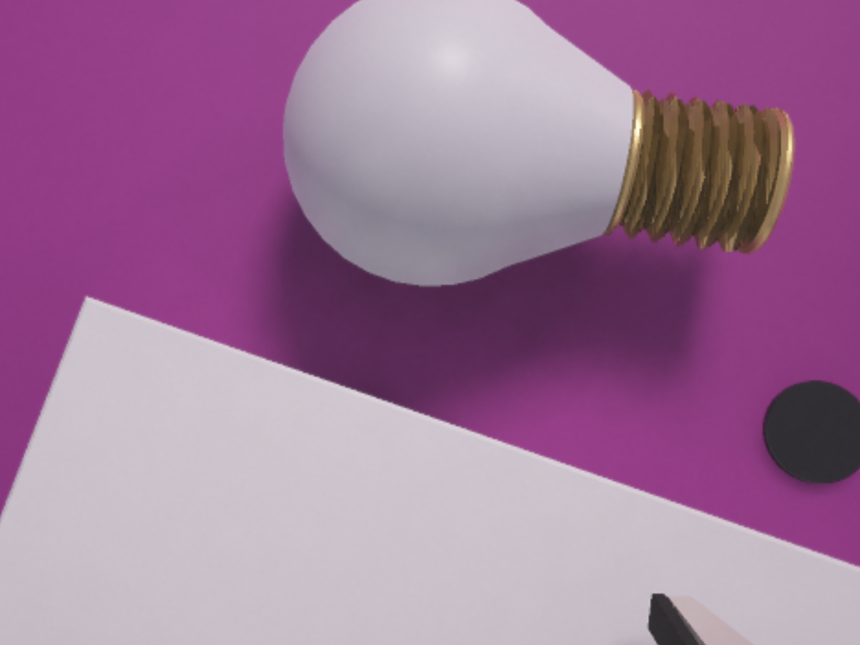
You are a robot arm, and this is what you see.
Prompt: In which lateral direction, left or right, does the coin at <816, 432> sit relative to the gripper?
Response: right

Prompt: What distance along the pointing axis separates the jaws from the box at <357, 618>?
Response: 12 mm

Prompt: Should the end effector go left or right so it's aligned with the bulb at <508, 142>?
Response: right

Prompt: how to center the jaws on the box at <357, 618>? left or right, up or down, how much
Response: 10 mm right; 10 mm down

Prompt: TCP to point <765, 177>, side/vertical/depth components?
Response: 76 mm right; 61 mm up; 28 mm forward

